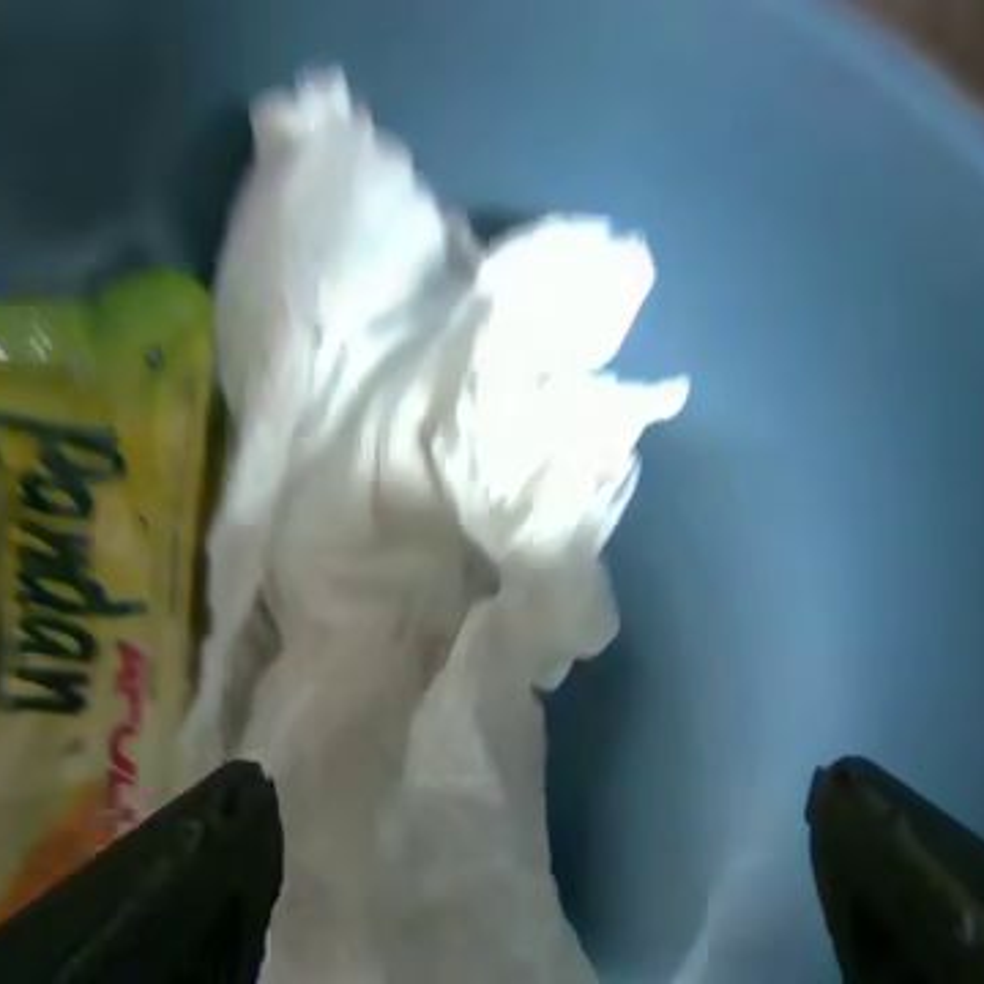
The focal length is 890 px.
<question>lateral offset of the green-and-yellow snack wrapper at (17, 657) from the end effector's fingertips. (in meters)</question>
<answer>0.058 meters left to line up with the green-and-yellow snack wrapper at (17, 657).</answer>
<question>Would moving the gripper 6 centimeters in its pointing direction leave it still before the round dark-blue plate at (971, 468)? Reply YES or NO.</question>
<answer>NO</answer>
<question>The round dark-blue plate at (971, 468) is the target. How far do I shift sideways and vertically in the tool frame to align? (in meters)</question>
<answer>The alignment correction needed for the round dark-blue plate at (971, 468) in the gripper frame is 0.053 meters right and 0.028 meters up.</answer>
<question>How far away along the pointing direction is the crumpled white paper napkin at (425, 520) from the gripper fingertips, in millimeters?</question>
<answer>29 millimeters in the pointing direction.</answer>
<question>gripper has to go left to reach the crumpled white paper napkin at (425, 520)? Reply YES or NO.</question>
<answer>YES</answer>
